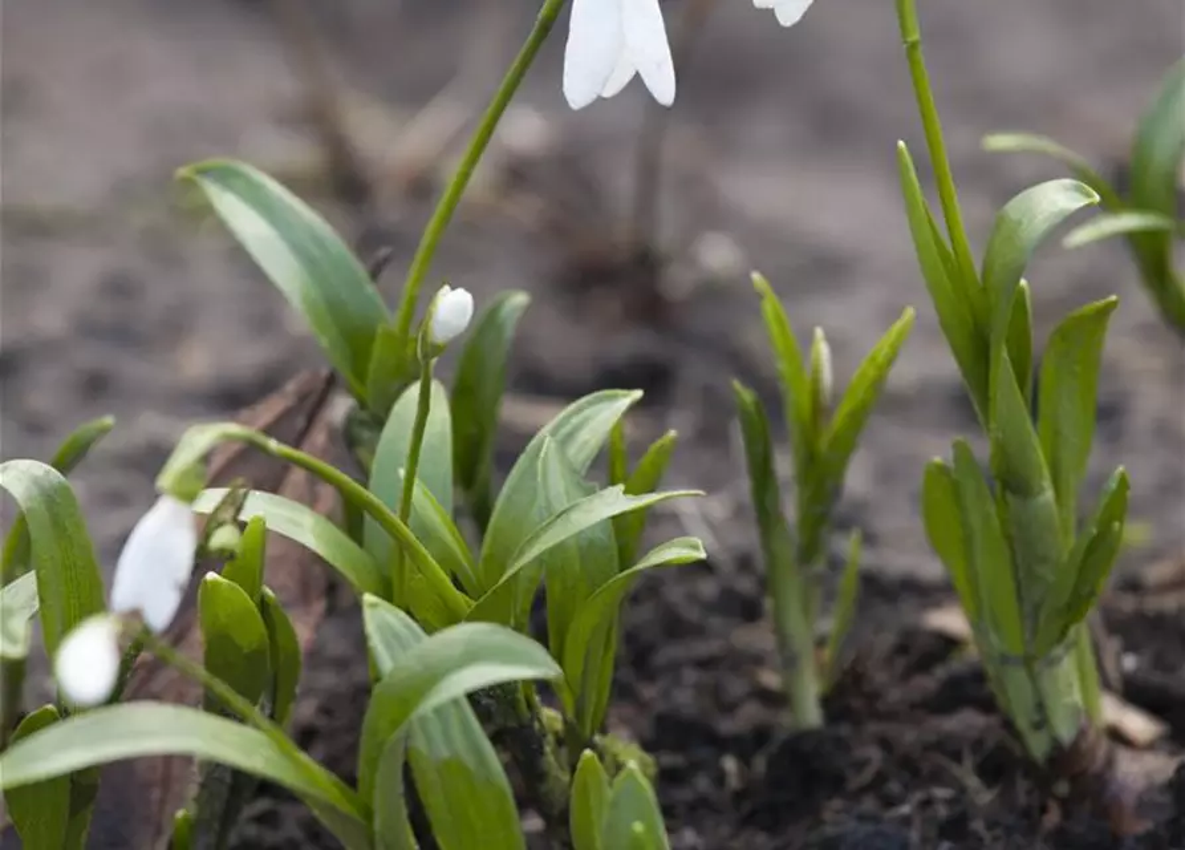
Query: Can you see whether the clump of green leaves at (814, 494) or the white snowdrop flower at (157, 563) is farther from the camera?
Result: The clump of green leaves.
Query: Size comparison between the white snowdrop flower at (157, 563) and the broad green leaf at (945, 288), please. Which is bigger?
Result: The broad green leaf.
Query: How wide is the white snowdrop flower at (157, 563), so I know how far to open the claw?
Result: ~1.0cm.
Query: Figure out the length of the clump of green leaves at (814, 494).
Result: ~8.2cm.
